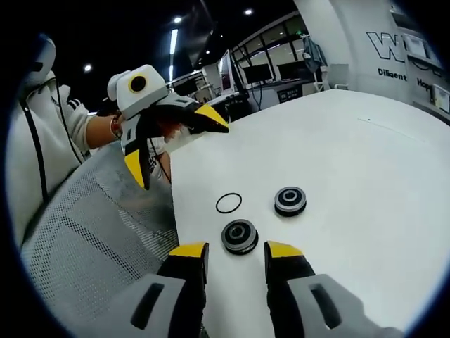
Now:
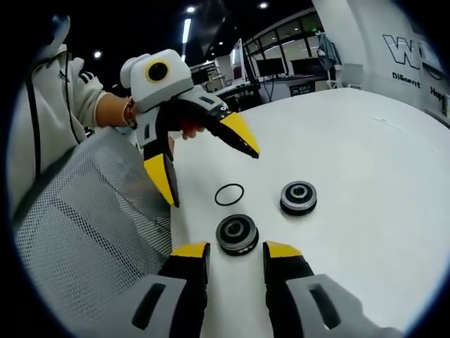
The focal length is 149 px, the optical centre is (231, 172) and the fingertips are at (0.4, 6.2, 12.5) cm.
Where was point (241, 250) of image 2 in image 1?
[243, 249]
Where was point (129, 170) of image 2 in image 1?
[124, 186]
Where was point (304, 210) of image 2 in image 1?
[295, 211]
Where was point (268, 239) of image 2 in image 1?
[269, 239]
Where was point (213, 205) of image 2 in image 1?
[215, 213]
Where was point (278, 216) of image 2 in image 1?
[274, 218]
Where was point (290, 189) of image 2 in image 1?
[282, 194]
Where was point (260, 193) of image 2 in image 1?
[256, 199]
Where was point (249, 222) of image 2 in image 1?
[249, 225]
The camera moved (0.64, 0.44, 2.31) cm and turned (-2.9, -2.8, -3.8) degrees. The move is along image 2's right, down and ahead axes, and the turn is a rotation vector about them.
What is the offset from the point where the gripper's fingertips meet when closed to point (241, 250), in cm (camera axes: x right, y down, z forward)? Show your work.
Match in image 1: (243, 249)
Lens distortion: small
Without the rotation = (243, 249) rotated by (2.9, 2.8, 3.8) degrees = (245, 241)
Parallax in y = 241 - 250 = -9 px, too small to triangulate
Estimated depth ≈ 12.6 cm
Right of the camera ≈ 0.9 cm
Down from the camera ≈ 7.3 cm
From the fingertips = (right, down, depth) - fingertips = (0.9, 7.3, 12.6) - (0.4, 6.2, 12.5) = (0.5, 1.1, 0.1) cm
Would closing now pinch that exact spot? maybe
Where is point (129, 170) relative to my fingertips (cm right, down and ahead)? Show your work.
Match in image 1: (124, 186)
Lens distortion: too large to triangulate
Estimated depth ≈ 22.6 cm
Right of the camera ≈ -18.6 cm
Down from the camera ≈ -0.4 cm
From the fingertips = (right, down, depth) - fingertips = (-18.6, -0.4, 22.6) - (0.4, 6.2, 12.5) = (-19.0, -6.6, 10.1) cm
Would closing now pinch that exact spot? no
